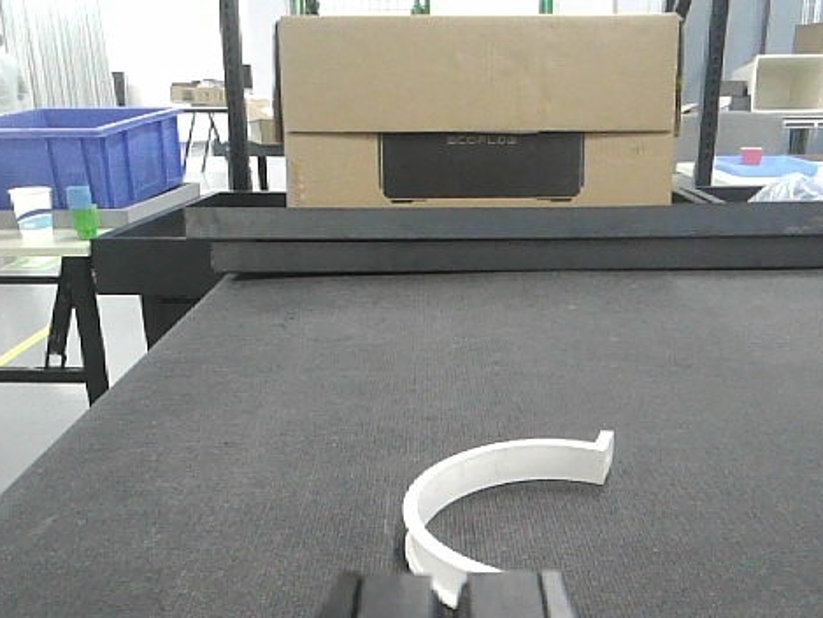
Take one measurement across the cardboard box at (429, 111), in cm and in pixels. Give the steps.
Actual size: about 46.3 cm
Edges: (282, 112), (675, 110)
Size in the image = sqrt((675 - 282)^2 + (112 - 110)^2) = 393 px
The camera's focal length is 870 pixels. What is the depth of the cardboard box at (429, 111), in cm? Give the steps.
Distance = focal length * actual size / size in the image = 870 * 46.3 / 393 = 102.5 cm
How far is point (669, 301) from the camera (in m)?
0.916
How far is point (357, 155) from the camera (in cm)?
103.4
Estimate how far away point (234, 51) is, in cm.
191.2
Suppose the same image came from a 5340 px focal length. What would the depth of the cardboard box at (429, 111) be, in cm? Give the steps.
Distance = focal length * actual size / size in the image = 5340 * 46.3 / 393 = 629.1 cm
